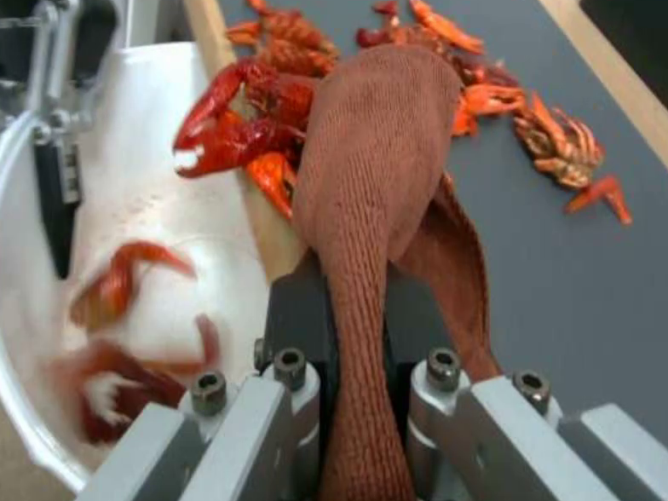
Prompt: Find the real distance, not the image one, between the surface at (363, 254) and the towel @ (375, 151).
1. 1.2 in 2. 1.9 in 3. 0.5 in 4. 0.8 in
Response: 1. 1.2 in

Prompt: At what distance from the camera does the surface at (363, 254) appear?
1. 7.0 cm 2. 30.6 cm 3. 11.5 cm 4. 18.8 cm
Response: 3. 11.5 cm

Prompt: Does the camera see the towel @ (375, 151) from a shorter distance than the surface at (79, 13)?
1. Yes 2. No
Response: 1. Yes

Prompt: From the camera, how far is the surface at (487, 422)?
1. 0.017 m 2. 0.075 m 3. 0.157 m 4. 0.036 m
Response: 2. 0.075 m

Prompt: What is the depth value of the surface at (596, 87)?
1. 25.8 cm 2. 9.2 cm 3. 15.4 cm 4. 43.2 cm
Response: 4. 43.2 cm

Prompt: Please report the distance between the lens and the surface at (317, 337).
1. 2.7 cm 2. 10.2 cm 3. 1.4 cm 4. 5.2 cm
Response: 2. 10.2 cm

